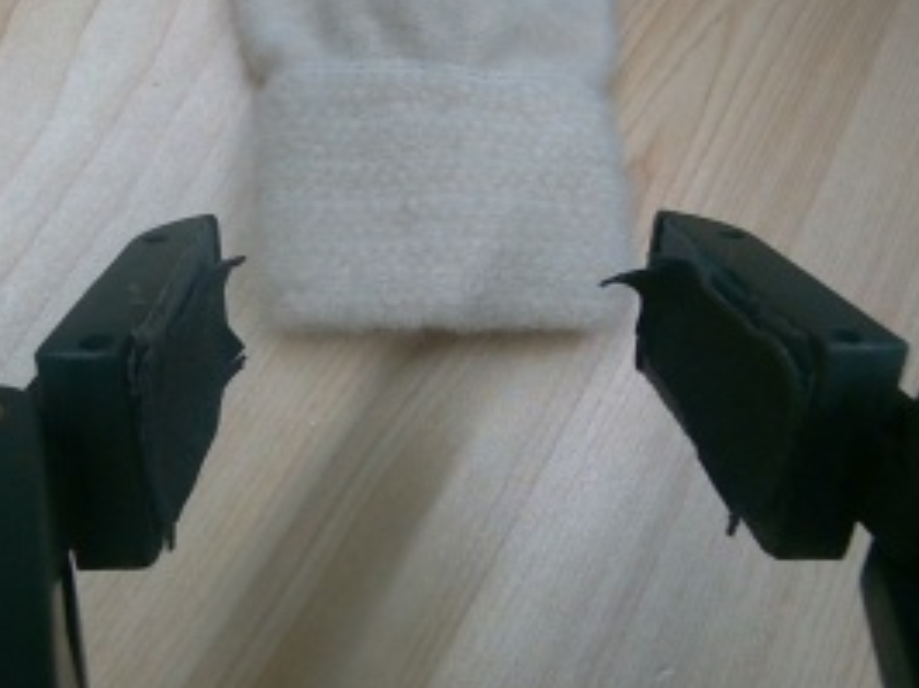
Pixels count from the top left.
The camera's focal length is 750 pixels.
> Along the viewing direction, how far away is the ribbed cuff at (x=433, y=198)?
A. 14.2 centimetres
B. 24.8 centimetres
A
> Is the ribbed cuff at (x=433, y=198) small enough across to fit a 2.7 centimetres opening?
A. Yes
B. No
B
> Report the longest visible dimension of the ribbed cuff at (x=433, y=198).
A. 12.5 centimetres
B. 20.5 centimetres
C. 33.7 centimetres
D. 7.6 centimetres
D
